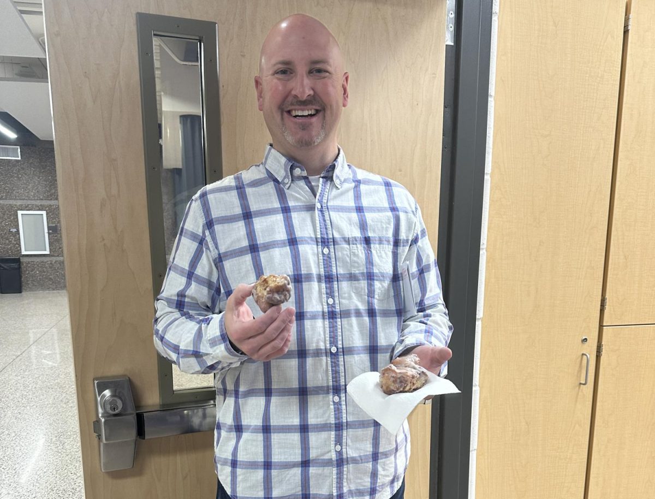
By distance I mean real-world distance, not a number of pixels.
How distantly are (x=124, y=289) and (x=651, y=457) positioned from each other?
88.7 inches

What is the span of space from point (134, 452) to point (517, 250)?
4.86ft

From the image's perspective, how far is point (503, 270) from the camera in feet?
5.34

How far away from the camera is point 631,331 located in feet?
5.76

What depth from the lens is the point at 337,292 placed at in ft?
3.39

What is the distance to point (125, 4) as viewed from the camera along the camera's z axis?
1.16 m

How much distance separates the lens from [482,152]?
1541 mm

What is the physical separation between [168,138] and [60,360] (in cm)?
410

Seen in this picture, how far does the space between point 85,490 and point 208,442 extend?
37cm

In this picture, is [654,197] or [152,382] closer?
[152,382]

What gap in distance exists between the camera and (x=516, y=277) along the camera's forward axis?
1.64 m

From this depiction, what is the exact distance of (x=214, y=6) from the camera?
1.23 meters

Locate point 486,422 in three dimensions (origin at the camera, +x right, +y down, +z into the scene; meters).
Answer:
(0.63, 0.69, 1.69)

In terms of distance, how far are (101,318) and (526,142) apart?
1.56 meters

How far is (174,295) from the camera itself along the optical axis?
3.28 feet

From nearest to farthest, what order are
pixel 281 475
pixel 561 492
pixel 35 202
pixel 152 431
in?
pixel 281 475
pixel 152 431
pixel 561 492
pixel 35 202

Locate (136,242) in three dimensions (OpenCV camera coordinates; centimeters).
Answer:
(-56, -2, 123)

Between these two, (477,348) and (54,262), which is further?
(54,262)

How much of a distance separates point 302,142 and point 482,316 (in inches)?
40.2

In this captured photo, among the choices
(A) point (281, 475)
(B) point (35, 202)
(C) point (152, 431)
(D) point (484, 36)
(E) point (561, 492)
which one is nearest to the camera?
(A) point (281, 475)

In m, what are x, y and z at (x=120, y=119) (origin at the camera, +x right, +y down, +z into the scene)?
(-0.58, -0.36, 1.19)

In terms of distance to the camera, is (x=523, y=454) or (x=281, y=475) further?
(x=523, y=454)

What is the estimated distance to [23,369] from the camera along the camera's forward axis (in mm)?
4082
